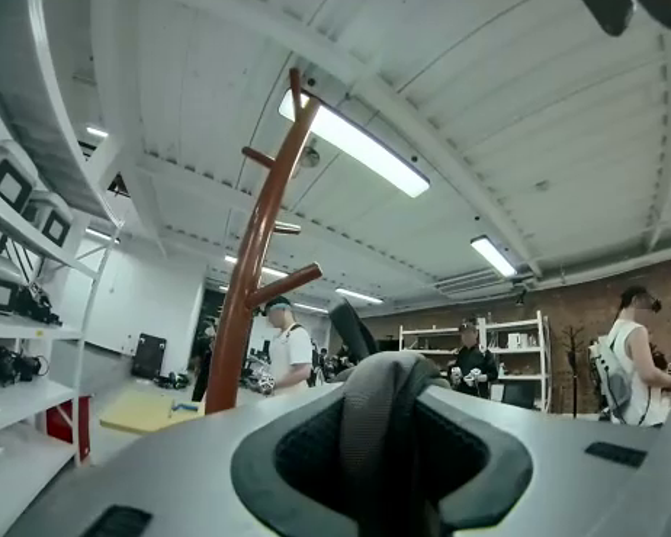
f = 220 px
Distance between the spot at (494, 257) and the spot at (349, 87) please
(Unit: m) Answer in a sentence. The segment joining the spot at (494, 257) and the spot at (349, 87) has a length of 2.24 m.
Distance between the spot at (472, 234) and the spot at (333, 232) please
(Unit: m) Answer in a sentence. The segment joining the spot at (472, 234) and the spot at (333, 232) has a length of 1.84 m.
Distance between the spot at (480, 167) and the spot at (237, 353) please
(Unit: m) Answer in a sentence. The segment joining the spot at (480, 167) and the spot at (237, 353) has a length of 2.09 m.
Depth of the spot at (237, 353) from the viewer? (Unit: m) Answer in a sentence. Seen from the camera, the spot at (237, 353) lies at a depth of 0.20 m.
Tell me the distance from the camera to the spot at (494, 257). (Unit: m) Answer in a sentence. In this image, the depth of the spot at (494, 257) is roughly 2.10 m.
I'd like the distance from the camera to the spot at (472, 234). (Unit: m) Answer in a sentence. The range from the camera to the spot at (472, 234) is 2.39 m.
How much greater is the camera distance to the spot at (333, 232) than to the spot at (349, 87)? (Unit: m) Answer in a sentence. The distance from the camera to the spot at (333, 232) exceeds that to the spot at (349, 87) by 1.95 m.
